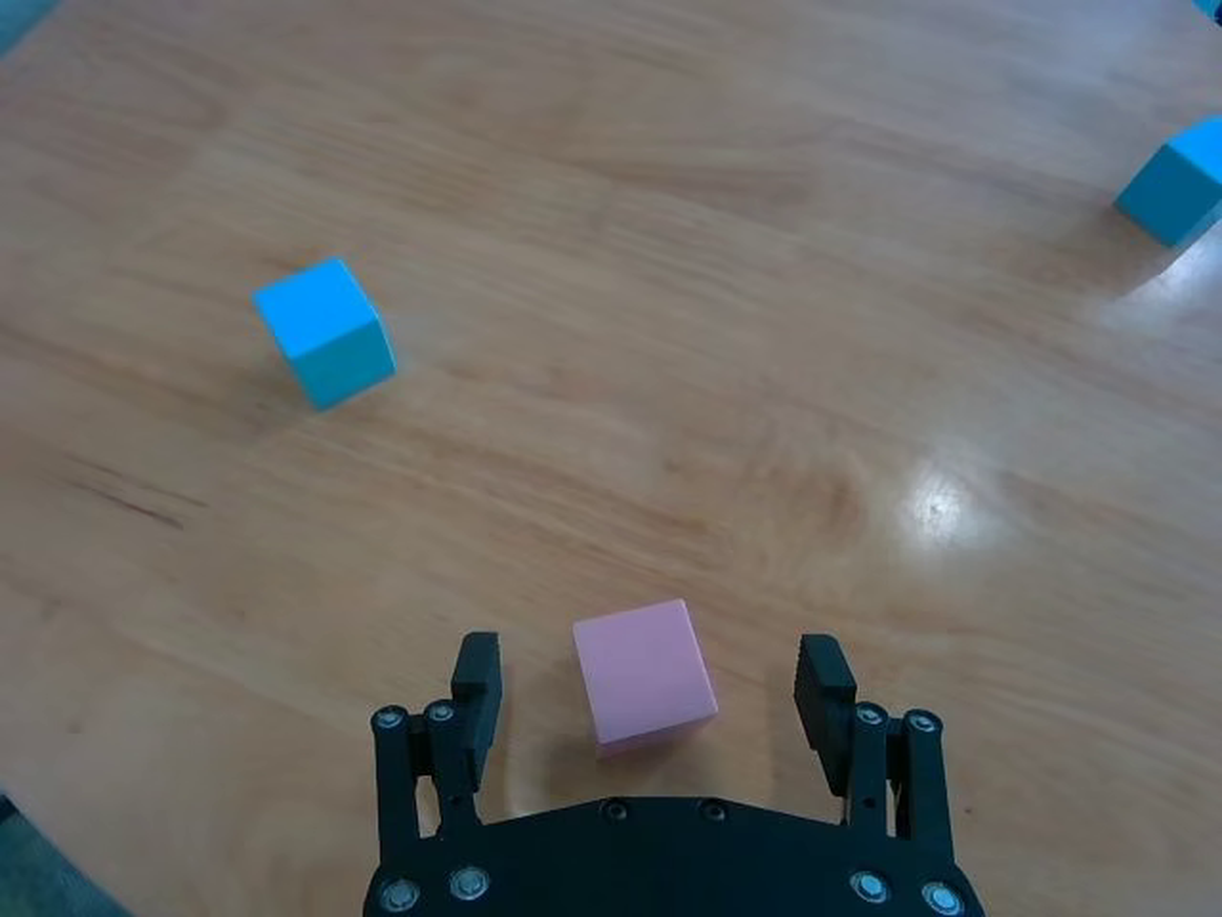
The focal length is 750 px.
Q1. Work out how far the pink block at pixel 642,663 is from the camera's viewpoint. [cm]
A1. approx. 18.6 centimeters

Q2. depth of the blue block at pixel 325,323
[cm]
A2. approx. 23.1 centimeters

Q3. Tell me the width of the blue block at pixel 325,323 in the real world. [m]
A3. approx. 0.031 meters

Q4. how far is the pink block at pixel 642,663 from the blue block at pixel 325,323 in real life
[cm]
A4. approx. 14.0 centimeters

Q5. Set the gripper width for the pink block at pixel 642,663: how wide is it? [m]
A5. approx. 0.030 meters

